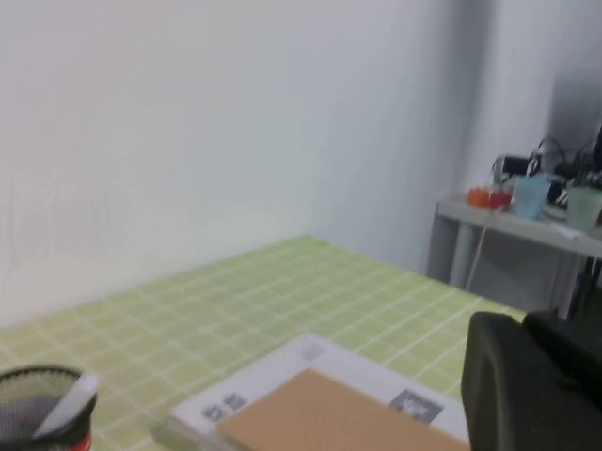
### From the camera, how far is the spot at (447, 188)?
approximately 1.35 m

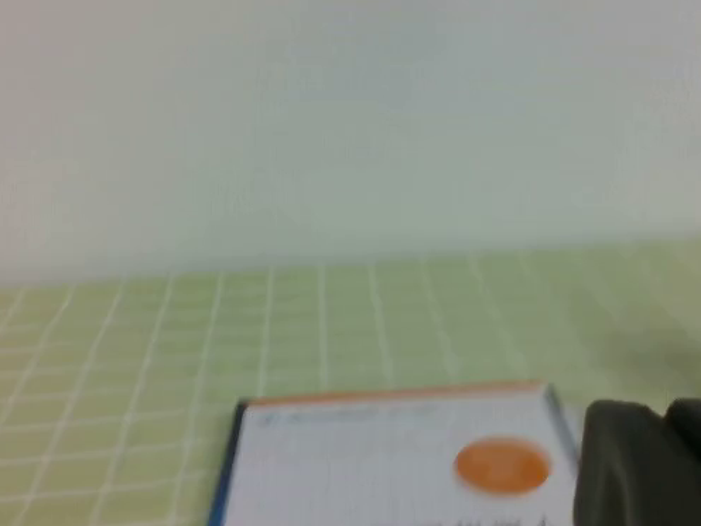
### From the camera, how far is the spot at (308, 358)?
approximately 0.67 m

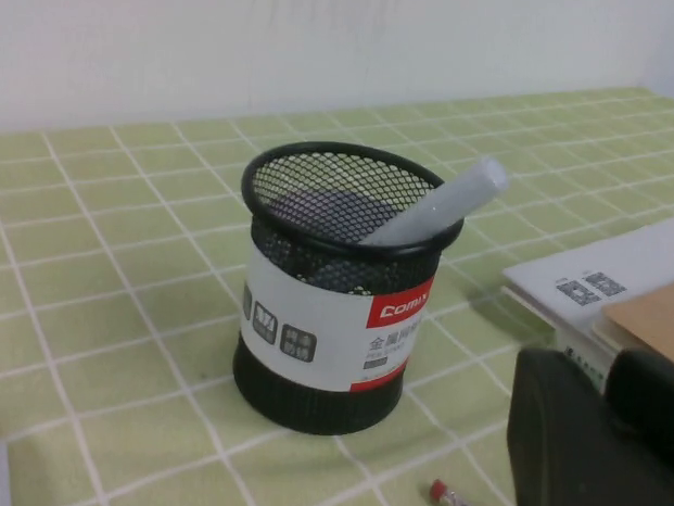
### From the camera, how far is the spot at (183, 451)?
approximately 0.27 m

